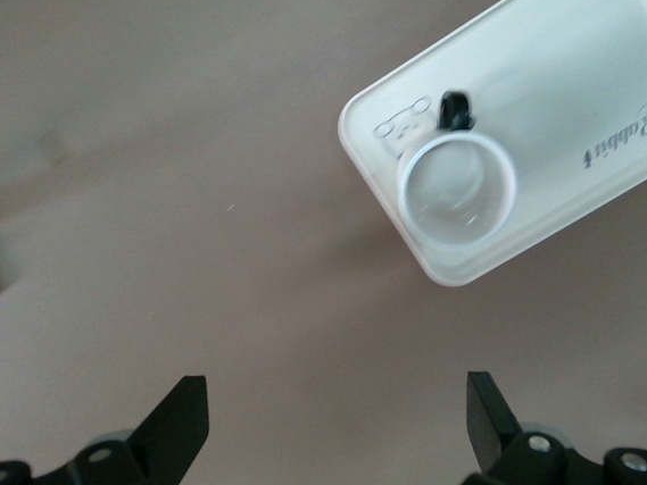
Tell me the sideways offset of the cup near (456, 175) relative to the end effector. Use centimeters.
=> 9.8cm right.
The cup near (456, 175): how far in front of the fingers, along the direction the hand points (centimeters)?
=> Approx. 28.0cm.
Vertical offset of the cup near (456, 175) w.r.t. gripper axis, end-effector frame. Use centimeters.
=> 7.9cm up.
